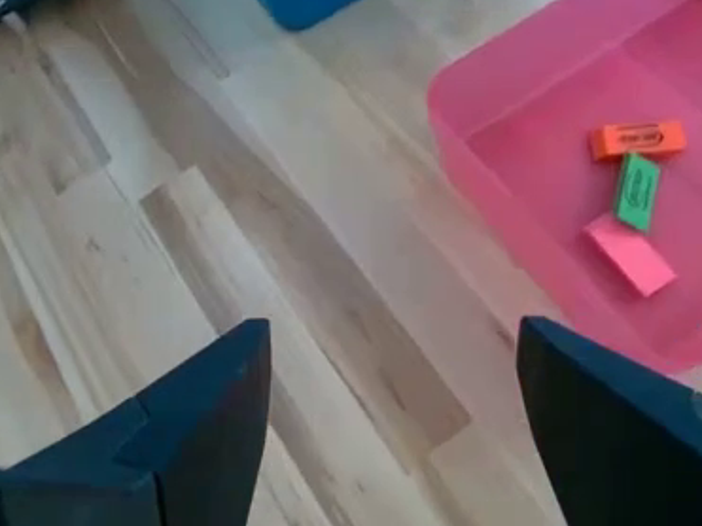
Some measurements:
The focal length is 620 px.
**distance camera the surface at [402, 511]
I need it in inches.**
12.1 in

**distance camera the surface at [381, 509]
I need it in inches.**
12.2 in

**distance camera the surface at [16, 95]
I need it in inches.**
17.5 in

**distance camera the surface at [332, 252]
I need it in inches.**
14.4 in

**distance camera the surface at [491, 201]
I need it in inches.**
12.9 in

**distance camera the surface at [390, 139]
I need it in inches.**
15.4 in

